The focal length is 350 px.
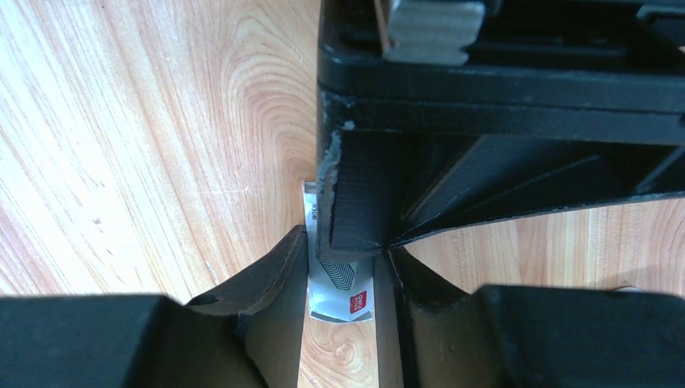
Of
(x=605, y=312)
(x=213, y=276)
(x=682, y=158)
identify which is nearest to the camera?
(x=605, y=312)

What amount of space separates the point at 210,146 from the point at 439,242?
10.7 centimetres

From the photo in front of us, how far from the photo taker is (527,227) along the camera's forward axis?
0.513 feet

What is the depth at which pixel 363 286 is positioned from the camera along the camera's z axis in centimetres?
14.6

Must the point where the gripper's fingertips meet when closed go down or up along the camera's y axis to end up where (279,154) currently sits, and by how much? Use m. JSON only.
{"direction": "up", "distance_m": 0.033}

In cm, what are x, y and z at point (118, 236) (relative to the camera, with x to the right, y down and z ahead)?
(-9.6, 1.9, 14.9)

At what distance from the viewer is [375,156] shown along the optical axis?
6.1 cm

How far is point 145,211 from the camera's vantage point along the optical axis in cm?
14.5

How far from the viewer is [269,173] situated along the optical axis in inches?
5.56

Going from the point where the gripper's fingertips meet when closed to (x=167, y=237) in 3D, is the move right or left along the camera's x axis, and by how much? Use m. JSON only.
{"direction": "left", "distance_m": 0.069}

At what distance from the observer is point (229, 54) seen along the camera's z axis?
124mm

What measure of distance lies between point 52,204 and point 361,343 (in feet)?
0.505

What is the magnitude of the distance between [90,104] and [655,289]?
0.885 ft

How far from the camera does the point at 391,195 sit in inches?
2.98

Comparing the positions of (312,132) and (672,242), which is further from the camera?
(672,242)

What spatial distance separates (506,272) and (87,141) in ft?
0.623

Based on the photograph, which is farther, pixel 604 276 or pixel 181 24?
pixel 604 276

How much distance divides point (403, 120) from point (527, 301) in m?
0.026

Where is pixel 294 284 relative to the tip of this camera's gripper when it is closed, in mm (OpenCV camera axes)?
(-7, 9, -47)

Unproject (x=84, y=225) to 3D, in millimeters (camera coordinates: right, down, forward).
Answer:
(-109, 14, 146)

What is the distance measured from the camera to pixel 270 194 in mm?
145

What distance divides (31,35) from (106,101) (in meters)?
0.029

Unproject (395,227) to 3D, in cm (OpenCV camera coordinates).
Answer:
(1.5, 0.9, 9.2)

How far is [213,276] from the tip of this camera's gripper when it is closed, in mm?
57

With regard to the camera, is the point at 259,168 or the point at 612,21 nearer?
the point at 612,21

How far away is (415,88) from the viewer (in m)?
0.043

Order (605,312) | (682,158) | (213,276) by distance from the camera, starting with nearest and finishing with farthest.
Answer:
1. (605,312)
2. (682,158)
3. (213,276)
